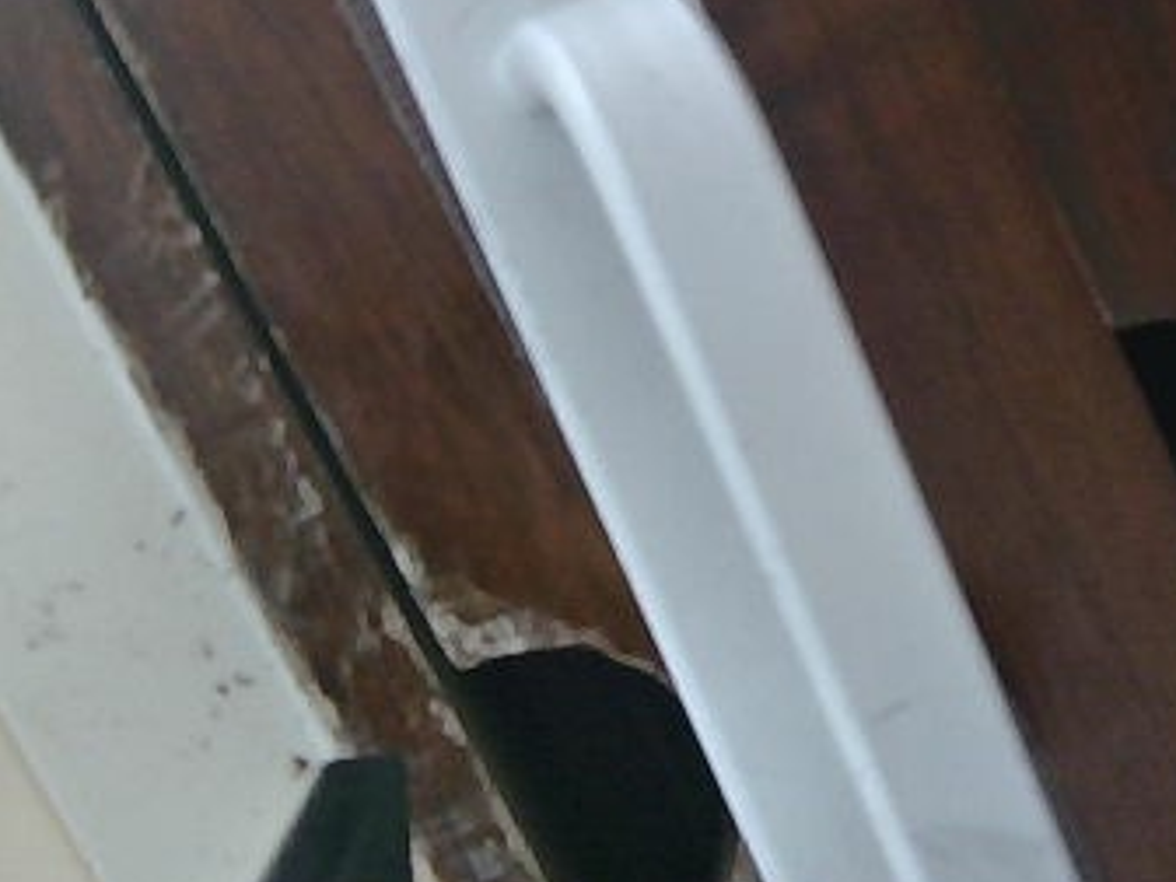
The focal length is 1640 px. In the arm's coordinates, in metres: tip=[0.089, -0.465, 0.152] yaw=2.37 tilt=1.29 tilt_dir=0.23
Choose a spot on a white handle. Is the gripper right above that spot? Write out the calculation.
White handle: pixel (600, 134)
Where the gripper would land: (867, 762)
Error right in the picture: about -0.048 m
Error up in the picture: about 0.047 m
Picture right, in the arm's axes = (cos(yaw), sin(yaw)) = (cos(2.37), sin(2.37)) = (-0.717, 0.697)
Picture up, in the arm's axes = (-sin(yaw), cos(yaw)) = (-0.697, -0.717)
Move = error right * picture right + error up * picture up = -0.048 * (-0.717, 0.697) + 0.047 * (-0.697, -0.717) = (0.002, -0.067) m
Target = tip + move = (0.089, -0.465) + (0.002, -0.067) = (0.091, -0.532) m
Distance to move = sqrt(0.002^2 + (-0.067)^2) = 0.067 m
Lined up (within 0.02 m)? 0.067 >= 0.02, so no
